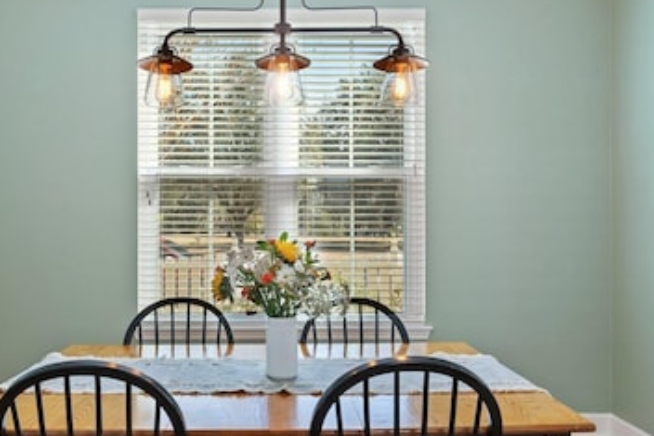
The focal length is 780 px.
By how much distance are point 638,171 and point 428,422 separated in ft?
8.55

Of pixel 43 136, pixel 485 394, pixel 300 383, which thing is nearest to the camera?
pixel 485 394

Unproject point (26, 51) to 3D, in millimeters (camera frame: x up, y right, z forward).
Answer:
(905, -1625, 4136)

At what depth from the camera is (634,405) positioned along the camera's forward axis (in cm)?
410

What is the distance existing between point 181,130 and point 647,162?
2.41 meters

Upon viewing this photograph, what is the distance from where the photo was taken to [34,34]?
4.14 meters

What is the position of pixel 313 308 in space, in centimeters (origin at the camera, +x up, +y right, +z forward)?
(-28, -4, 236)

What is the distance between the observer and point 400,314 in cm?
429

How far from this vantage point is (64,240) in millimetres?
4145

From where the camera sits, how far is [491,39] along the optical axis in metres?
4.32

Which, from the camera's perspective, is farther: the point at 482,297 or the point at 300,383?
the point at 482,297

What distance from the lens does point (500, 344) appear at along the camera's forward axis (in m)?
4.31

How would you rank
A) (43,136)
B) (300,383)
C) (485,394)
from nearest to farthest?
(485,394)
(300,383)
(43,136)

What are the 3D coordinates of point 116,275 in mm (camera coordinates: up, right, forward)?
(-313, -1144, 4160)

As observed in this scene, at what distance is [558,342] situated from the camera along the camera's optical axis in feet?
14.2

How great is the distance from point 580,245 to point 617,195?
331 millimetres

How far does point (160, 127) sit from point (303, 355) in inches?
73.9

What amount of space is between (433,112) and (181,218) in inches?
58.9

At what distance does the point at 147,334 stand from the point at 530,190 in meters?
2.22

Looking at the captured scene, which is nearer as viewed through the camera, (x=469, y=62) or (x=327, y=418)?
(x=327, y=418)

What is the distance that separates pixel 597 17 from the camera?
436 cm

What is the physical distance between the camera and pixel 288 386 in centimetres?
232

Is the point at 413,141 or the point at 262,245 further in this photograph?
the point at 413,141
